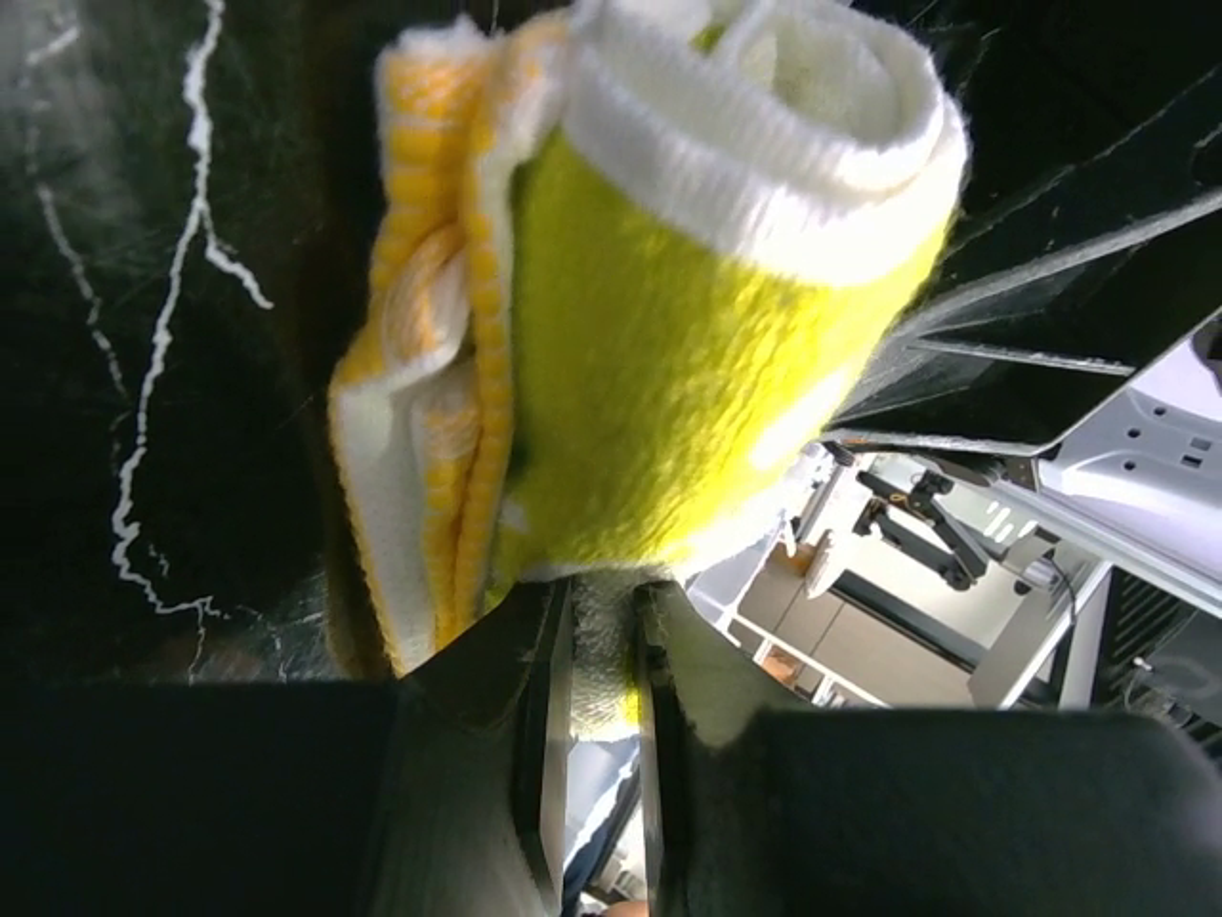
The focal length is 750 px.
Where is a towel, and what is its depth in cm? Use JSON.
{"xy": [669, 214], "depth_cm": 7.3}
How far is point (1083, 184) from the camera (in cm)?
10.5
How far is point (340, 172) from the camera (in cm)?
7.4
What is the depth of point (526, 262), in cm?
8.3
